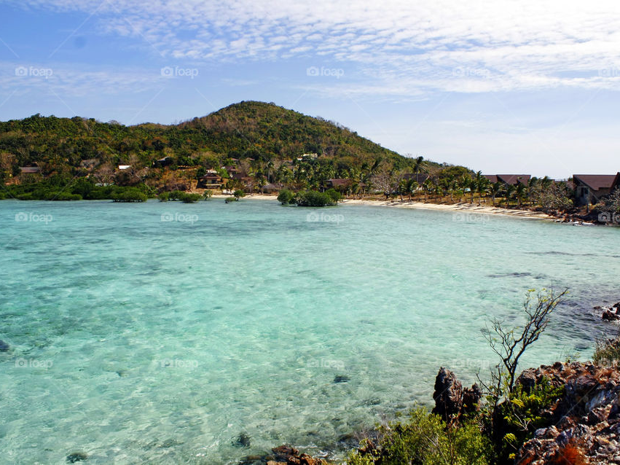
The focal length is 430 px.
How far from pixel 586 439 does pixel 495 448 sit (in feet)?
4.44

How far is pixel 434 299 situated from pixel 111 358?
10.7 m

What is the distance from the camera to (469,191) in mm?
77360

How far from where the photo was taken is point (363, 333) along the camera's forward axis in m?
12.0

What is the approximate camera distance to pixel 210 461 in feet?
20.7

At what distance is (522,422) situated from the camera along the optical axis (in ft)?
17.6

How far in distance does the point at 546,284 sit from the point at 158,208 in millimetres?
57677

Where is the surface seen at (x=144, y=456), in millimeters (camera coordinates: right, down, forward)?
(-2501, 3392, 6455)

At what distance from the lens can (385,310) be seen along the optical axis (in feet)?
46.9

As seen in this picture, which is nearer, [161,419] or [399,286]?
[161,419]

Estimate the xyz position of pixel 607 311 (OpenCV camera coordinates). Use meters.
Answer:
(8.99, 2.39, 12.83)

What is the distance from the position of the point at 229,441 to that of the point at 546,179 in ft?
200

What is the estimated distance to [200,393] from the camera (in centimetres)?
851

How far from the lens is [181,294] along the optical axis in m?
16.1

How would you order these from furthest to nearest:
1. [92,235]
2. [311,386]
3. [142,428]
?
1. [92,235]
2. [311,386]
3. [142,428]

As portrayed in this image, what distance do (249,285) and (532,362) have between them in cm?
1101

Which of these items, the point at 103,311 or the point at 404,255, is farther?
the point at 404,255

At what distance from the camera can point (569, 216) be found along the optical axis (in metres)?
46.2

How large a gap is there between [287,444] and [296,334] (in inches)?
212

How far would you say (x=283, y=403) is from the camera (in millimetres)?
8040

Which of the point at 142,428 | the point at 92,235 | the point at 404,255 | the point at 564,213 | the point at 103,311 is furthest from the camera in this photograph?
the point at 564,213

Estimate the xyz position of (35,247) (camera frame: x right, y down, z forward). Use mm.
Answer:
(-17416, 955, 27079)
